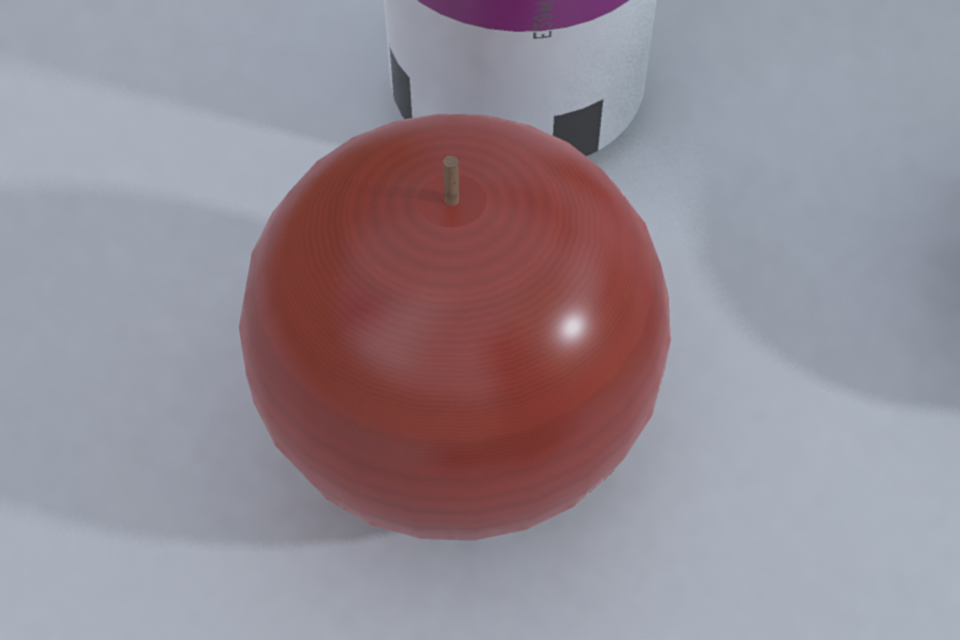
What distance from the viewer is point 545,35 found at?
298mm

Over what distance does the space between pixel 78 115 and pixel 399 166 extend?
0.476ft

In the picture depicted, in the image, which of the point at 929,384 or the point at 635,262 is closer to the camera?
the point at 635,262

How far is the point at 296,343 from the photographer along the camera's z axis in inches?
9.32

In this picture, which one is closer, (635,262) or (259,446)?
(635,262)

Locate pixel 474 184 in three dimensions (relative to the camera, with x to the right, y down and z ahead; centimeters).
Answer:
(-0.1, -2.4, 23.9)

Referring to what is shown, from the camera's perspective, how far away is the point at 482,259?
0.231 m

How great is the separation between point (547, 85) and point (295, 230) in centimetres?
9.1

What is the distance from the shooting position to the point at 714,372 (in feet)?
1.010

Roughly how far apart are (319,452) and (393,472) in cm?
1.5

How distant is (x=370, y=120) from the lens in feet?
1.156

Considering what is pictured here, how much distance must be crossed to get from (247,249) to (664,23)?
13.2cm

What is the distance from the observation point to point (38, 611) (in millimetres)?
276

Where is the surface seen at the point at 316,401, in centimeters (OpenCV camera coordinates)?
(-2.9, 1.4, 23.6)

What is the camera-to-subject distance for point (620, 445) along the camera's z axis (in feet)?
0.822

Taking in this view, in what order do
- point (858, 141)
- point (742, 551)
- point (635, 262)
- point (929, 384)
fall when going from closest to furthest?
point (635, 262) → point (742, 551) → point (929, 384) → point (858, 141)

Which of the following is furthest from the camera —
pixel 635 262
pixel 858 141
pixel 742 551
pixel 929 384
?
pixel 858 141

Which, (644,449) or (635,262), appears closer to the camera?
(635,262)

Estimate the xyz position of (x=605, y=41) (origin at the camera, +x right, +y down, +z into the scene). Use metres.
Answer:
(0.028, -0.063, 0.307)

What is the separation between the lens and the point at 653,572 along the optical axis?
11.03 inches

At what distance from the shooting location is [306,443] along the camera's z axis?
0.243 m

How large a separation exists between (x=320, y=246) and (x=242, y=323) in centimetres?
2.9
